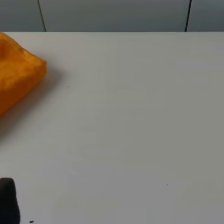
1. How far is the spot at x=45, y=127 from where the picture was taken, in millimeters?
474 mm
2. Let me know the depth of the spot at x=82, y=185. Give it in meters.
0.405 m
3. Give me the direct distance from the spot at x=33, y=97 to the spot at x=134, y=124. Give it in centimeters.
18.9 cm
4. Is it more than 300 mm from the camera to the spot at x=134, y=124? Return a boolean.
true
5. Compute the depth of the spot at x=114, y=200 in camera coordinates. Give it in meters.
0.391 m
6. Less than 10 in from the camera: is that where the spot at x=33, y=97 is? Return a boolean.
false
